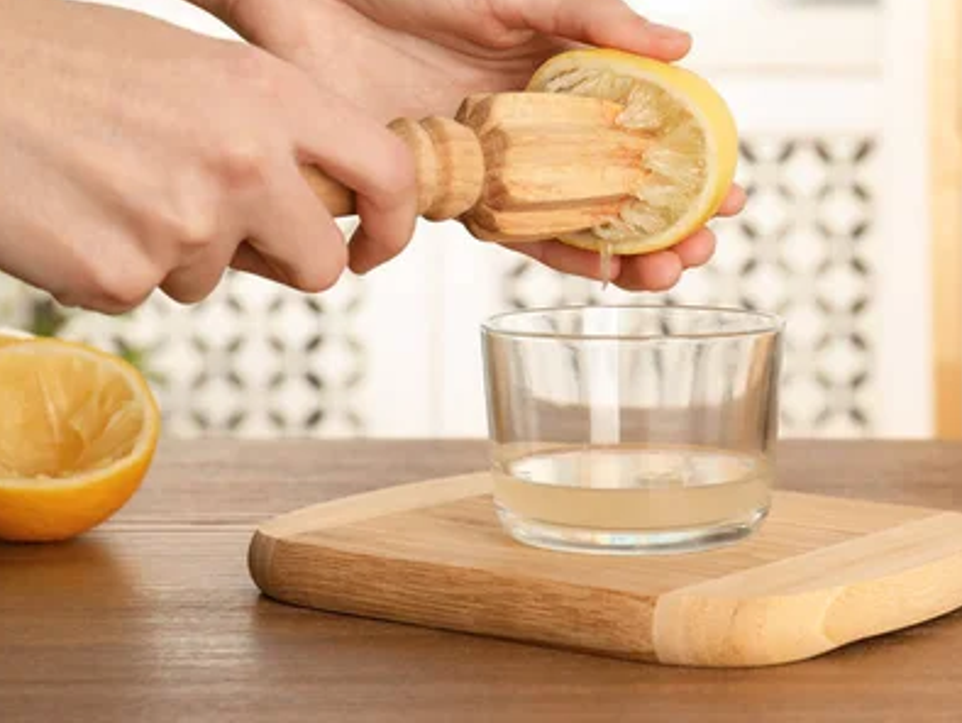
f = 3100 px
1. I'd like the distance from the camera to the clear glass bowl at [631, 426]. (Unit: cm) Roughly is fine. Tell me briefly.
94 centimetres or so.
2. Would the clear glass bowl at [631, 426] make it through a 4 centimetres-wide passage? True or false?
False
